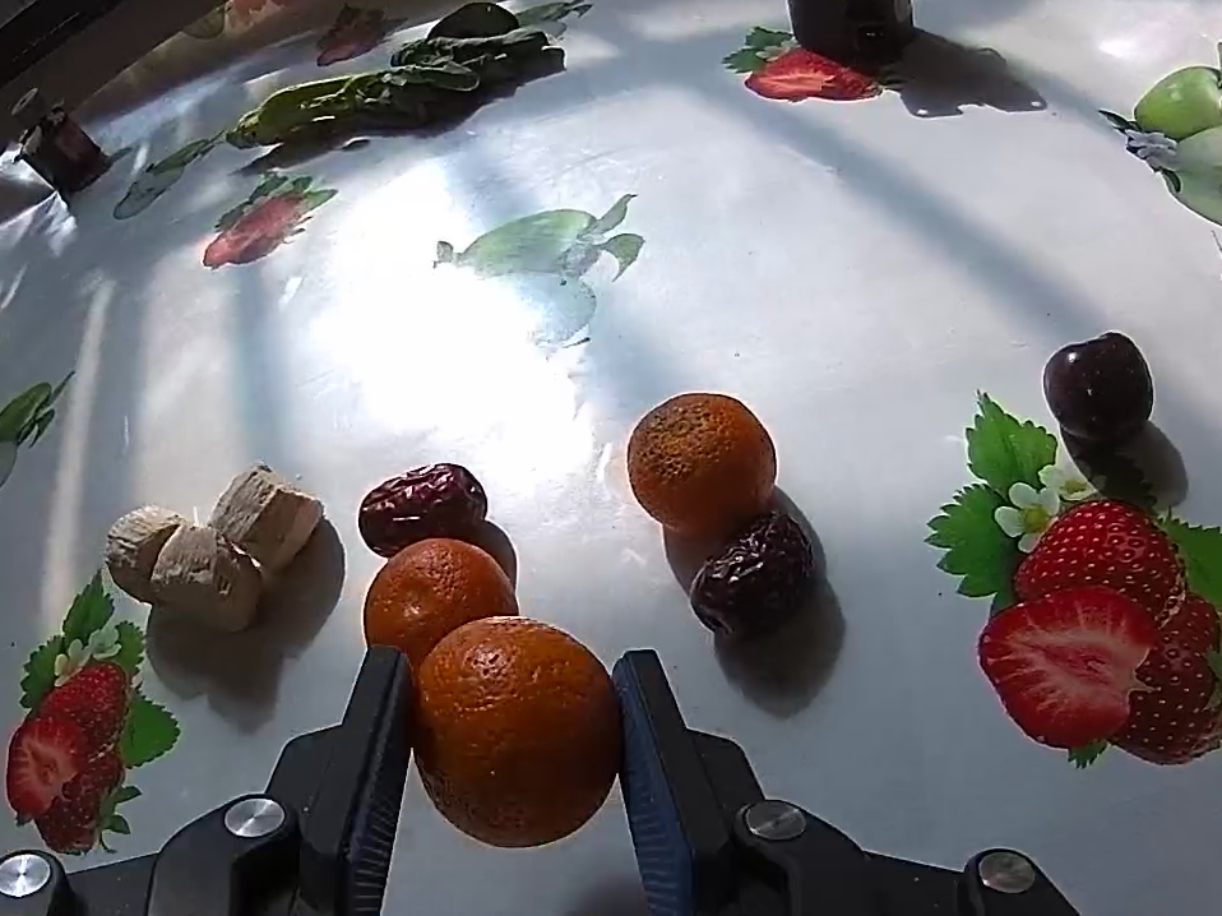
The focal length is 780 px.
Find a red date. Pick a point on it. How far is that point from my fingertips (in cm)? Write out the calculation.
Where the fingertips would meet: at (510, 680), depth ≈ 12.9 cm
Red date: at (434, 502), depth ≈ 18.3 cm
Ahead = object depth - fingertip depth = 18.3 - 12.9 = 5.4 cm
Right of the fingertips ≈ -1.7 cm
Down from the fingertips ≈ -2.8 cm
Straight-line distance = √(ahead² + right² + down²) = √(5.4² + (-1.7)² + (-2.8)²) = 6.3 cm
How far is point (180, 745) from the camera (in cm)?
18.4
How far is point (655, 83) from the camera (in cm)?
31.6
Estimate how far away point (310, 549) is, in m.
0.212
